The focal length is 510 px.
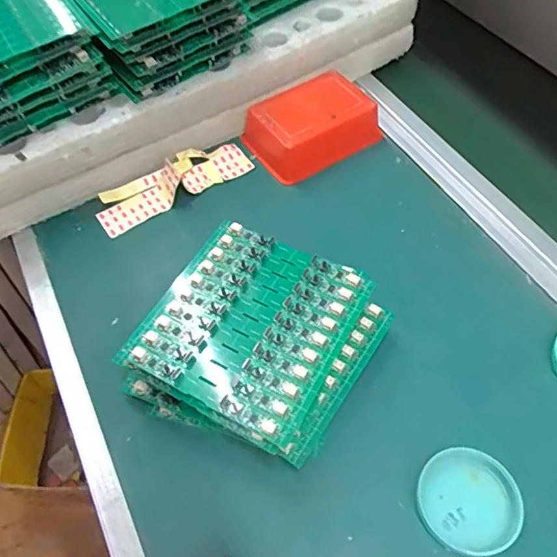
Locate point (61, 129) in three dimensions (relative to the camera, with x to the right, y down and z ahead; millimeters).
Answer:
(-197, -136, 460)

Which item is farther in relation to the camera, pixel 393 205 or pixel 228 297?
pixel 393 205

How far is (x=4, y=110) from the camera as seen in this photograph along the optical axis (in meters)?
0.438

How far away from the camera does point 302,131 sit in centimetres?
50.4

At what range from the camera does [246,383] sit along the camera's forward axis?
0.337 metres

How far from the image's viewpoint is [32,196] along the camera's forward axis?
0.469 metres

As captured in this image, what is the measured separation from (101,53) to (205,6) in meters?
0.105

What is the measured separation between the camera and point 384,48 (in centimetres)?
58.4

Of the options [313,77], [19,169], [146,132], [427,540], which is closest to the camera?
[427,540]

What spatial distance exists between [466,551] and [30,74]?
0.497 meters

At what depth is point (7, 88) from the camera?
43.2 cm

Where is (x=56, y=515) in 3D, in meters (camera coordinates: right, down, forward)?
(-0.452, 0.483, 1.029)

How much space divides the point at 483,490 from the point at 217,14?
0.462 metres

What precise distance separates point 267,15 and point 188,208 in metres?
0.232

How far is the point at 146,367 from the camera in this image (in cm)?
35.1

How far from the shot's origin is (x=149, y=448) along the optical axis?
374 millimetres

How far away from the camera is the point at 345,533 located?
0.332m

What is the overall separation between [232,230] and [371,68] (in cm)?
31.2

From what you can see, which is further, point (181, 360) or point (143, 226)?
point (143, 226)

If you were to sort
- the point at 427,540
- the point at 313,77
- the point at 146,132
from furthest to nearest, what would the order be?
1. the point at 313,77
2. the point at 146,132
3. the point at 427,540

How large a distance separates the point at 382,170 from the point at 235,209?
0.511 ft

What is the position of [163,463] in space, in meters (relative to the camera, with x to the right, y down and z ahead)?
(-0.084, 0.135, 0.370)
